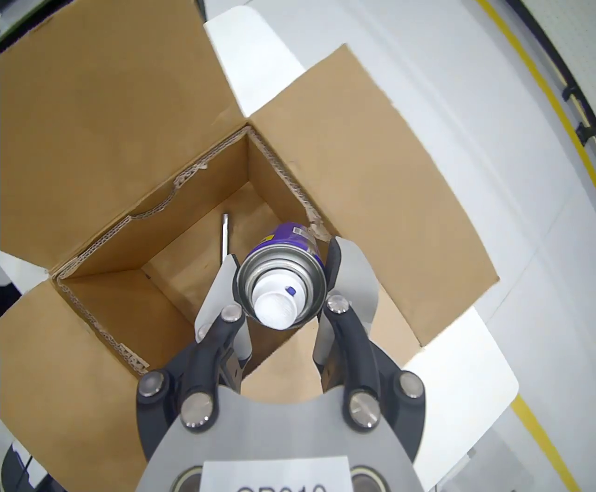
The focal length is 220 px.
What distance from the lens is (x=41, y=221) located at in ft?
0.544

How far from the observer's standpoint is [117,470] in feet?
0.614

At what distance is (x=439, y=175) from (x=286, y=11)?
4.395ft

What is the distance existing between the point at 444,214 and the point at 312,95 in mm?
191

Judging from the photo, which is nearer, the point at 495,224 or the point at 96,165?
the point at 96,165

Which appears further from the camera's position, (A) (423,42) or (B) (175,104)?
(A) (423,42)

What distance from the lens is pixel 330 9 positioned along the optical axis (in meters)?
1.051

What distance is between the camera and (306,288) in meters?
0.101

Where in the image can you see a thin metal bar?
[225, 232]

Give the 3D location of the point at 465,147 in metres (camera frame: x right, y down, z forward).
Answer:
(1.006, -0.562, 1.195)

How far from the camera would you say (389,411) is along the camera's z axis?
0.064m

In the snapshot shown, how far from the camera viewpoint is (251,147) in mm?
239

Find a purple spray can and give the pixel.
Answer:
[299,235]

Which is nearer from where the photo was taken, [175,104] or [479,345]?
[175,104]

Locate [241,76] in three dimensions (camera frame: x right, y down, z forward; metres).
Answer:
(-0.082, -0.295, 0.374)

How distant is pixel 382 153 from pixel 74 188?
277 millimetres

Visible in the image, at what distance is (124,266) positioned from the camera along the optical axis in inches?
11.23

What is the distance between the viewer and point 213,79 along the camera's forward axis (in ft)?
0.580

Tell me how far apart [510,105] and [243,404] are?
81.04 inches
